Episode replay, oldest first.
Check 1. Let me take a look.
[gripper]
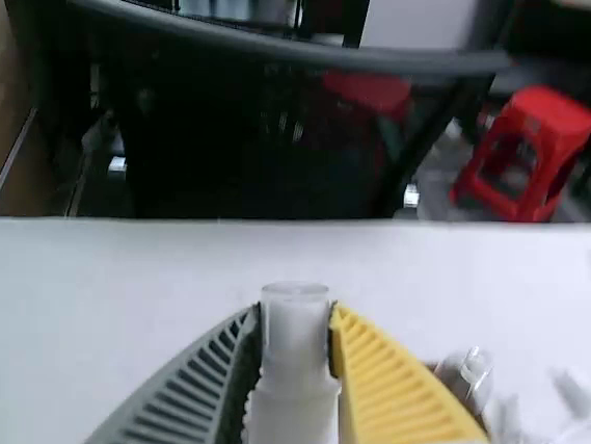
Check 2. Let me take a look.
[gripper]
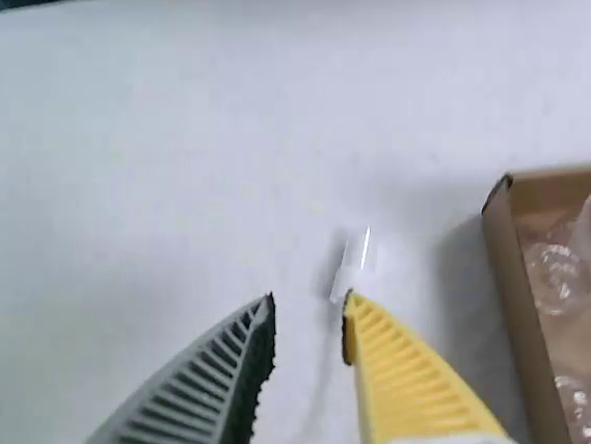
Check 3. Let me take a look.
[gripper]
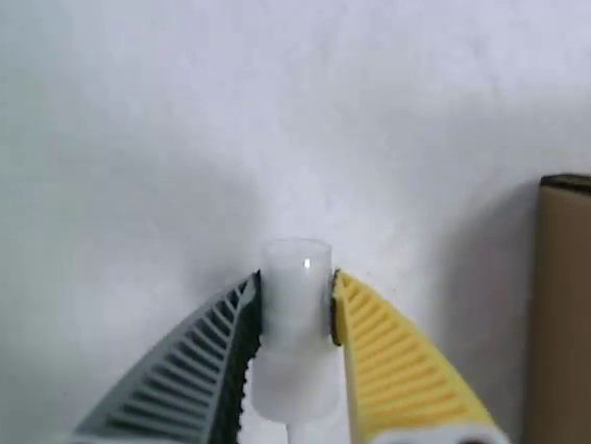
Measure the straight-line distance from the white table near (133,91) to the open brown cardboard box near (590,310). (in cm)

15.1

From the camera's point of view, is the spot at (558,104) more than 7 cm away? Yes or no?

yes

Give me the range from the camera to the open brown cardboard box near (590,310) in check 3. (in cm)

12.7

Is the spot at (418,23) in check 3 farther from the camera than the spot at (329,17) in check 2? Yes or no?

no

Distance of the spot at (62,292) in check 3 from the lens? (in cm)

16.9

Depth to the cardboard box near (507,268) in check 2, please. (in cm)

23.3

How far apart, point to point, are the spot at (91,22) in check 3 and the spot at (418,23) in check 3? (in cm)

10.1

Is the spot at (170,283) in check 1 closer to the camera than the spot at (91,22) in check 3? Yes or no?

no

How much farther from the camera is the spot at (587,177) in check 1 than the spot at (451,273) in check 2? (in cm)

141.5

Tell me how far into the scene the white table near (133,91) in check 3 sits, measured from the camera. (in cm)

15.1

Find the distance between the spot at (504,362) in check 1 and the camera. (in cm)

40.2

